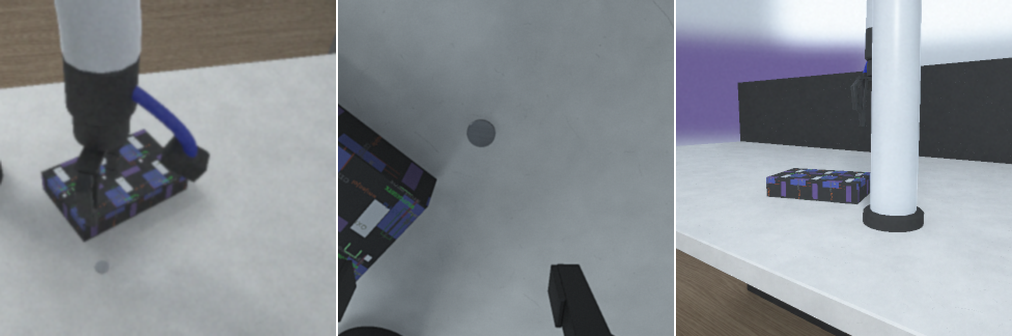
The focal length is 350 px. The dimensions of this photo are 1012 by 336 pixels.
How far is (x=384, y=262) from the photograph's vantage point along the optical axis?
0.28 meters

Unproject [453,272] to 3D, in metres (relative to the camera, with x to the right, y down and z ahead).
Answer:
(-0.044, 0.087, 0.286)

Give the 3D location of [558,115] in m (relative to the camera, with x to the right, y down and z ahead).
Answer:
(0.034, -0.035, 0.231)

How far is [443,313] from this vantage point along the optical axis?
30.6cm

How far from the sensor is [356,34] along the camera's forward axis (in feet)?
0.67

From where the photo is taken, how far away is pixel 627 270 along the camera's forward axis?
28.8 centimetres

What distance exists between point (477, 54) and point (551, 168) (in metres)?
0.09

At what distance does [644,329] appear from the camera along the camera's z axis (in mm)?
317

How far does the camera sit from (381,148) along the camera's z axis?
222 millimetres

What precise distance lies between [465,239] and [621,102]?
0.495 feet

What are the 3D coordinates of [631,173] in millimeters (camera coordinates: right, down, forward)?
(87, 3, 251)

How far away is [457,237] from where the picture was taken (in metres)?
0.27

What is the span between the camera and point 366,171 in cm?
20.2

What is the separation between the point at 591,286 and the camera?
295mm
